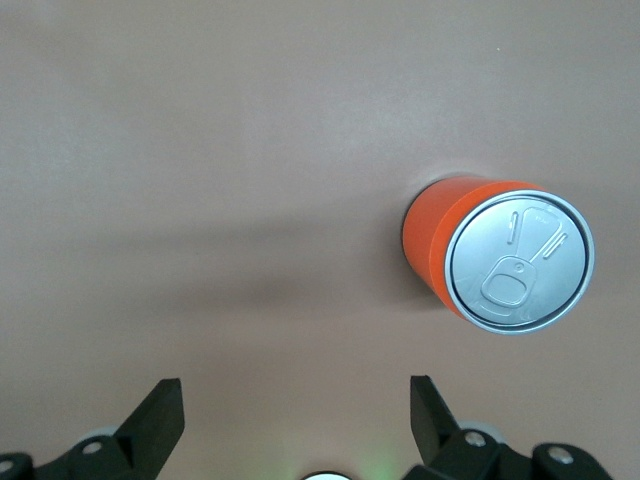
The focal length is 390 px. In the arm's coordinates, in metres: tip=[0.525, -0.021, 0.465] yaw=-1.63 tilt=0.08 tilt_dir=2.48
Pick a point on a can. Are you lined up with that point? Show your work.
Can: pixel (503, 249)
Going straight down, the gripper lands at: (325, 226)
Error right in the image ≈ 0.200 m
Error up in the image ≈ 0.002 m
Image right, in the arm's axes = (cos(yaw), sin(yaw)) = (cos(-1.63), sin(-1.63)) = (-0.059, -0.998)
Image up, in the arm's axes = (-sin(yaw), cos(yaw)) = (0.998, -0.059)
Move = error right * image right + error up * image up = 0.200 * (-0.059, -0.998) + 0.002 * (0.998, -0.059) = (-0.010, -0.200) m
New position = tip + move = (0.525, -0.021) + (-0.010, -0.200) = (0.515, -0.221) m
Distance to move = sqrt((-0.010)^2 + (-0.200)^2) = 0.200 m
Lined up (within 0.02 m)? 0.200 >= 0.02, so no
